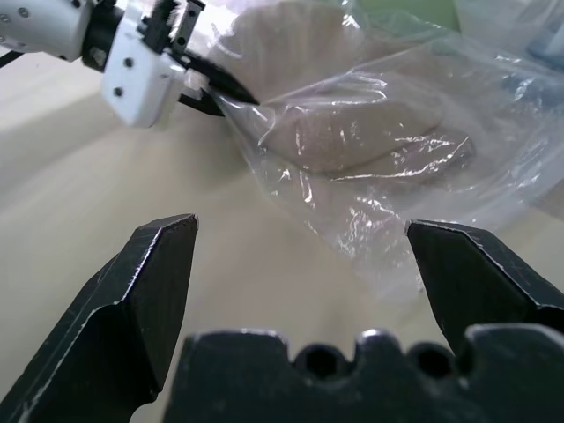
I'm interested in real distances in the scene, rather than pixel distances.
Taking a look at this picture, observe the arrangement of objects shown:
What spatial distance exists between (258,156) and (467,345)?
197mm

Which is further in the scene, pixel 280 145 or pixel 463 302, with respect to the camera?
pixel 280 145

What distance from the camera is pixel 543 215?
190 mm

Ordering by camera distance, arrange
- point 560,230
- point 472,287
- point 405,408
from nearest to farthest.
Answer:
point 405,408, point 472,287, point 560,230

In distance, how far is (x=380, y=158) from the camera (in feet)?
0.715

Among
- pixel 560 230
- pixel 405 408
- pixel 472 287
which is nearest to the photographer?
pixel 405 408

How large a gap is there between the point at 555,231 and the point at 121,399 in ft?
0.713

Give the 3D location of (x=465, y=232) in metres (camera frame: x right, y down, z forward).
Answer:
(0.042, 0.005, 0.076)

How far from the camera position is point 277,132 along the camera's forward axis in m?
0.231

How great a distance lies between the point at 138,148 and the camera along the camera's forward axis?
25.9cm

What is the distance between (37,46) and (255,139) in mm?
149

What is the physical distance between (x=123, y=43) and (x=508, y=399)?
215mm

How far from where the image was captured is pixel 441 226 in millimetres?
85

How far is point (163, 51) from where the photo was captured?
7.29 inches

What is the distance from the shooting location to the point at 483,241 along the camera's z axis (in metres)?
0.073

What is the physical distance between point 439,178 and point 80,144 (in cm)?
25.8

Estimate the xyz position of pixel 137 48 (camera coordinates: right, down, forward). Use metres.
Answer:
(-0.075, -0.087, 0.185)

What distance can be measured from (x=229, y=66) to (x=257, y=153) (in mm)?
70

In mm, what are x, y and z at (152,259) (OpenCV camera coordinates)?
(-24, 9, 68)

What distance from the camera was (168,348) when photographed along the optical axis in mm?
73

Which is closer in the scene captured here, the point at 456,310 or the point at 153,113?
the point at 456,310

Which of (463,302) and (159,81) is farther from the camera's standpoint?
(159,81)

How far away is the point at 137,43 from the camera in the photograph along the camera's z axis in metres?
0.184
